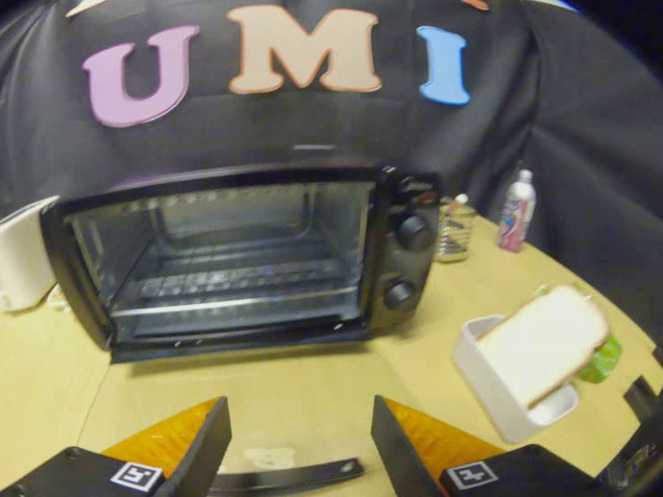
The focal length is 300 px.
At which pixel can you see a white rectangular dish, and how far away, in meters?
(506, 401), 0.187 meters

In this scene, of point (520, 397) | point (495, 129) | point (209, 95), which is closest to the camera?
point (520, 397)

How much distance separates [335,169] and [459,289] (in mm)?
296

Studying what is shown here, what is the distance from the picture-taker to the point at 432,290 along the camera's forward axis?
1.283ft

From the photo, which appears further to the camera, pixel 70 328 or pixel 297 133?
pixel 297 133

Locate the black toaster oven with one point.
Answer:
(250, 252)

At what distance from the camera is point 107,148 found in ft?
1.780

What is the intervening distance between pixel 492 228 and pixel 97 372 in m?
0.845

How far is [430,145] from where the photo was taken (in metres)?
0.783

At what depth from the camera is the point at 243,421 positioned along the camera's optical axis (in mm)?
186

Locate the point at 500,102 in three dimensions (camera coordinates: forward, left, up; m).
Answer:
(0.748, -0.557, 0.571)

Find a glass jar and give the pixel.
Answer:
(454,230)

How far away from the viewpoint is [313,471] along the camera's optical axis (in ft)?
0.459

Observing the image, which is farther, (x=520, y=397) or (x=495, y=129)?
(x=495, y=129)

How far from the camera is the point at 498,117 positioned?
2.560 feet

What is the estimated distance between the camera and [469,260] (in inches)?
19.73

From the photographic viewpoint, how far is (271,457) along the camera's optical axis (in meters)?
0.157

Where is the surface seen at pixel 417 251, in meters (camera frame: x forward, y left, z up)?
(0.245, -0.072, -0.002)

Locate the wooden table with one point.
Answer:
(19, 393)

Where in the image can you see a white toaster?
(11,266)

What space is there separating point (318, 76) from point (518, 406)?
2.553 ft

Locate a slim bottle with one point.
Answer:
[516, 212]

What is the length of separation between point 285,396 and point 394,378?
9.8 centimetres
